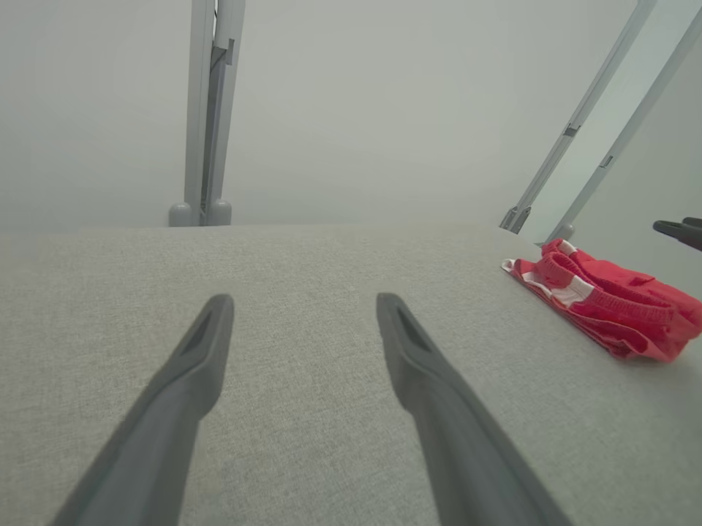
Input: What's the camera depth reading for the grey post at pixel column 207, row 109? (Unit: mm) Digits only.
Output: 540
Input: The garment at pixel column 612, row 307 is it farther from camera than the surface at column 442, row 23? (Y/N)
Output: N
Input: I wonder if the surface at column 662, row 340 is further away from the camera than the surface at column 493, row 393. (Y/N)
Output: Y
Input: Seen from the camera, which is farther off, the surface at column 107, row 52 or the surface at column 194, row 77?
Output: surface at column 194, row 77
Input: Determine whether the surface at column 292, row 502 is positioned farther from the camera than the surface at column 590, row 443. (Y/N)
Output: N
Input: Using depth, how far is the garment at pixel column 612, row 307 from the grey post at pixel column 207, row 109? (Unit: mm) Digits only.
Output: 573
